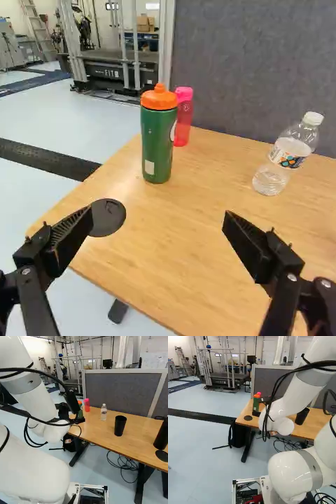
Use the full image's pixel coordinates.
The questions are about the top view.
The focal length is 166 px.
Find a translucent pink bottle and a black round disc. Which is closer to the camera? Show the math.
Translucent pink bottle: pixel (183, 122), depth ≈ 50.6 cm
Black round disc: pixel (108, 218), depth ≈ 34.5 cm
Depths: 34.5 < 50.6
Closer: black round disc
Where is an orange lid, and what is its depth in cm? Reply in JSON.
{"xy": [159, 99], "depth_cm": 29.5}
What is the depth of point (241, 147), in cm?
57.0
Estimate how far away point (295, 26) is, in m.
0.421
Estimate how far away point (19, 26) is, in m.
4.582
